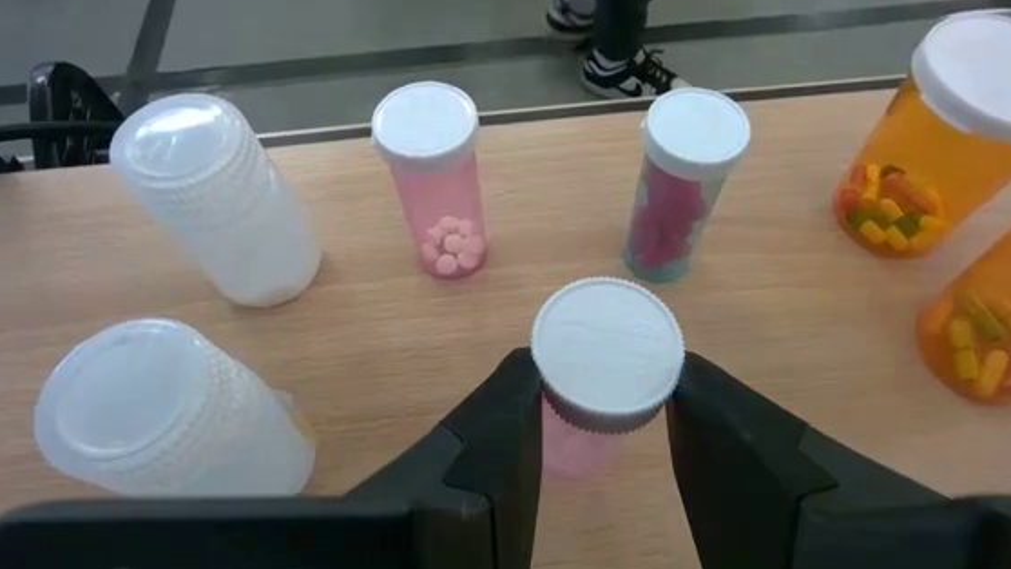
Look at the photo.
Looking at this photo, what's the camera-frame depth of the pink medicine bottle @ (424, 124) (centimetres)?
14.3 cm

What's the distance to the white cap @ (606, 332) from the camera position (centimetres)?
9.5 cm

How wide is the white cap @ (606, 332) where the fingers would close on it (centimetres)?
2.4 cm

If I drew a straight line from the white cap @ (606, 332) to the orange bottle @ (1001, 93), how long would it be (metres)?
0.131 m

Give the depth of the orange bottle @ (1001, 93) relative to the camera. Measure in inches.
5.8 in

